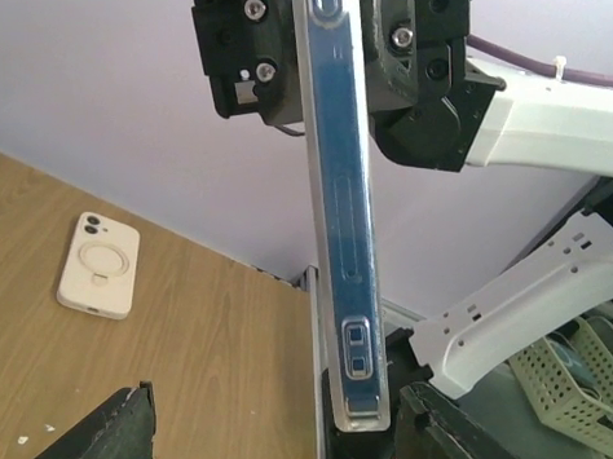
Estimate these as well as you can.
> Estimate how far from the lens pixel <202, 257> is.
67.8 cm.
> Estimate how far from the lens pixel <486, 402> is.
76.7 cm.
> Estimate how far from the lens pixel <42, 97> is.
64.8 cm.
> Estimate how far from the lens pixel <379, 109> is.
17.7 cm.
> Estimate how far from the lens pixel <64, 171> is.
70.4 cm.
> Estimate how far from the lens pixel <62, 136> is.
67.7 cm.
